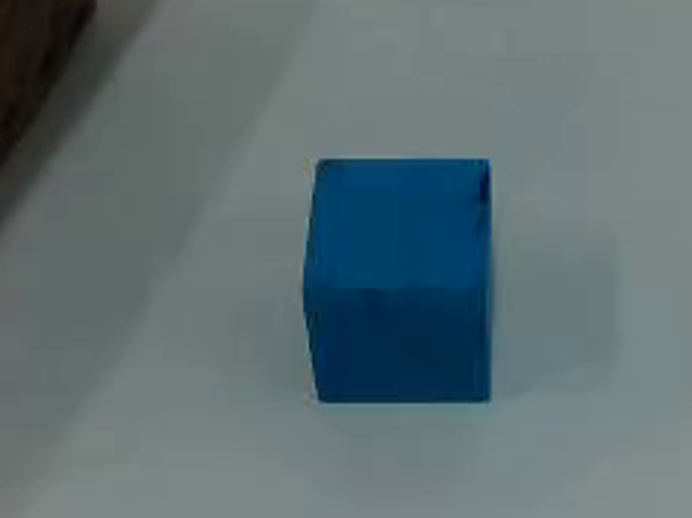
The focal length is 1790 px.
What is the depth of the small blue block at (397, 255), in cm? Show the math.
True size ≈ 6.8 cm
Opposite edges: (397, 160), (397, 401)
Size in pixels = 401 - 160 = 241 px
Depth = focal length * true size / size in pixels = 1790 * 6.8 / 241 = 50.5 cm
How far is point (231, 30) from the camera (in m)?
0.618
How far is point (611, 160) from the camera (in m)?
0.576
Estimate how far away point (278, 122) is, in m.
0.588
